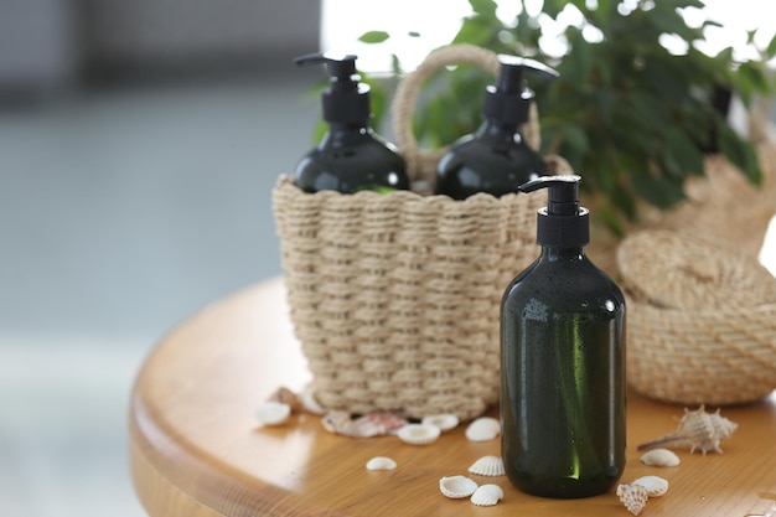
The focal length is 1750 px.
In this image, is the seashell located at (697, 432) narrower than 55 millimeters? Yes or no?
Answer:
yes
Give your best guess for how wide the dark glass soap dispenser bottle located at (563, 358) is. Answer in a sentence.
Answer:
Width-wise, the dark glass soap dispenser bottle located at (563, 358) comes in at 72 millimeters.
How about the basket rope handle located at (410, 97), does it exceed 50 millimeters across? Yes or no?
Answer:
yes
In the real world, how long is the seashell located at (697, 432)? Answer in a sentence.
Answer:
At full length, the seashell located at (697, 432) measures close to 66 millimeters.
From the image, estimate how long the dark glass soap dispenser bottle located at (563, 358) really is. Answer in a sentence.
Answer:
The estimate for the length of the dark glass soap dispenser bottle located at (563, 358) is 191 millimeters.
